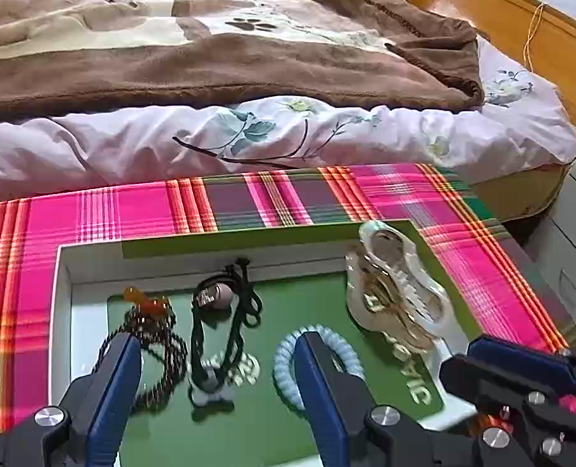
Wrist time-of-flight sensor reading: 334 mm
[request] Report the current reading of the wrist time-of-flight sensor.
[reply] 334 mm
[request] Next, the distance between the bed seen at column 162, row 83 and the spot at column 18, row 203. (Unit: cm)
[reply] 36.0
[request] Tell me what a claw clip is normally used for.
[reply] Holding hair in place
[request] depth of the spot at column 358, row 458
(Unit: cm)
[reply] 6.7
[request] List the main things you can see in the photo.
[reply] Open box, bracelets, hair clip, plaid cloth, blankets, gripper
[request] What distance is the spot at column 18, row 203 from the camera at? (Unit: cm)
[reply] 24.9
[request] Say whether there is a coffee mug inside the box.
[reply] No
